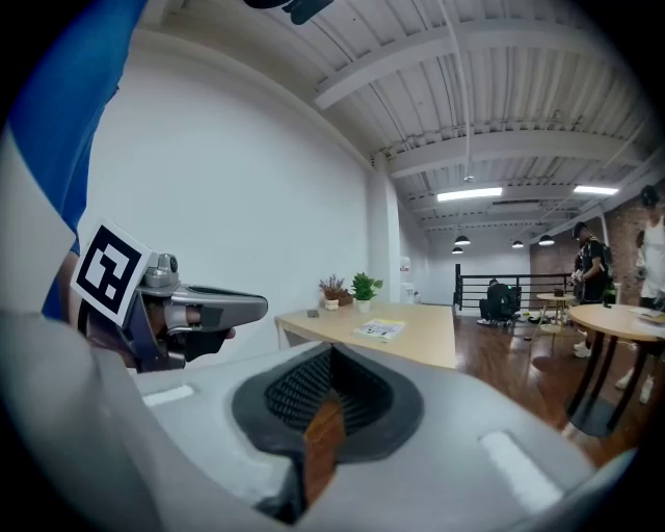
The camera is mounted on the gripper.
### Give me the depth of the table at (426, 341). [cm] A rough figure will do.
57 cm.

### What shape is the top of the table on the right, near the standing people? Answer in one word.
Round

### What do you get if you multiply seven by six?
Seven multiplied by six is forty-two.

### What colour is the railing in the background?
Black

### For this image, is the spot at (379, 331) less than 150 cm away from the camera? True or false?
True.

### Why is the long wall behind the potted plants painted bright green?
That wall isn't green; it's white.

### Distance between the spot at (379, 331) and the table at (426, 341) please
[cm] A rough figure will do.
Roughly 22 cm.

